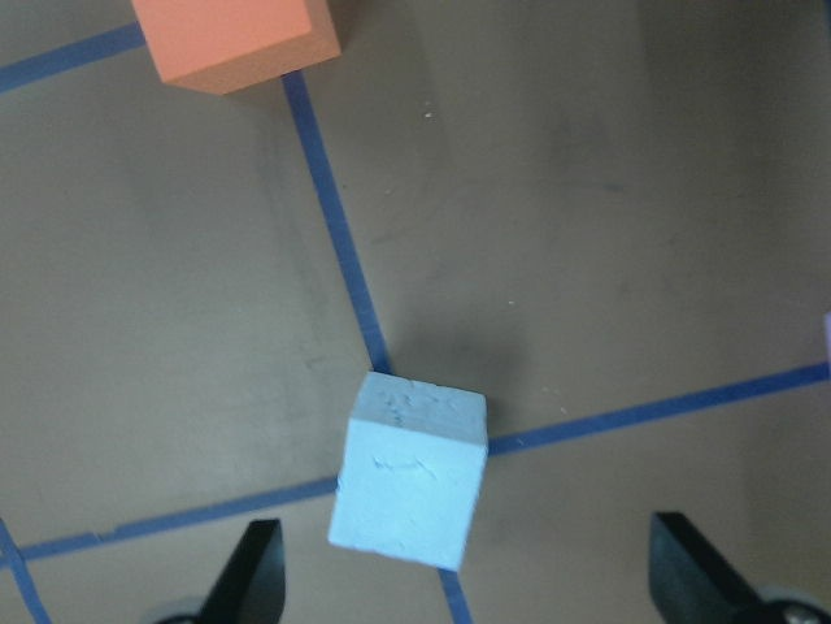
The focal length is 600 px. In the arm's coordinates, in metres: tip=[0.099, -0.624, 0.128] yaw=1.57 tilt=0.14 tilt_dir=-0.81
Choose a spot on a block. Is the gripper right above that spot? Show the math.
Block: pixel (417, 436)
Going straight down, the gripper lands at: (472, 382)
Offset right in the image ≈ -0.022 m
Offset up in the image ≈ -0.007 m
Image right, in the arm's axes = (cos(yaw), sin(yaw)) = (cos(1.57), sin(1.57)) = (0.001, 1.000)
Image up, in the arm's axes = (-sin(yaw), cos(yaw)) = (-1.000, 0.001)
Move = offset right × image right + offset up × image up = -0.022 × (0.001, 1.000) + (-0.007) × (-1.000, 0.001) = (0.007, -0.022) m
Goal = tip + move = (0.099, -0.624) + (0.007, -0.022) = (0.106, -0.646) m
Distance to move = √(0.007² + (-0.022)²) = 0.023 m
Lined up (within 0.02 m)? 0.023 ≥ 0.02, so no
